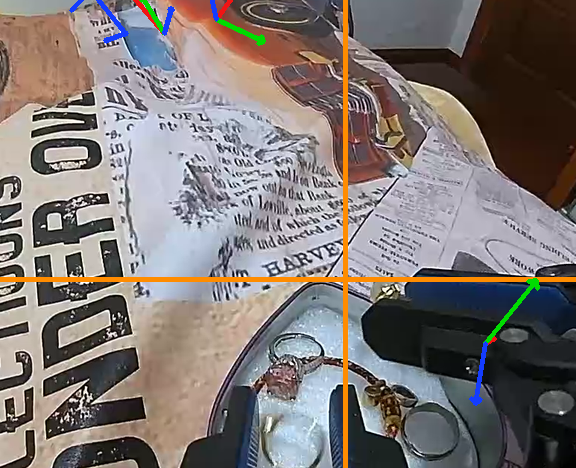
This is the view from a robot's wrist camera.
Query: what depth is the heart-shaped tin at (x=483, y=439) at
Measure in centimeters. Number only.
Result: 13.4
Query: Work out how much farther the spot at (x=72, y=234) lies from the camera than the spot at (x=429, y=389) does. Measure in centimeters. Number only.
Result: 4.6
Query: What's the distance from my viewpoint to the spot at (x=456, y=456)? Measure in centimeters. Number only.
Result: 13.3
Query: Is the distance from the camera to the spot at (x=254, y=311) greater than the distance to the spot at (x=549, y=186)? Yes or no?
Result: no
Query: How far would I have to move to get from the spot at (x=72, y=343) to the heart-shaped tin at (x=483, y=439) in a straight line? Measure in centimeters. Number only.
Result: 15.8
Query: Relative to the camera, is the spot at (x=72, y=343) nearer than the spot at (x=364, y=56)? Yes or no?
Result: yes
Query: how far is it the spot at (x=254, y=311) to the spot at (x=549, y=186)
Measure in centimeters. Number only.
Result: 162.7
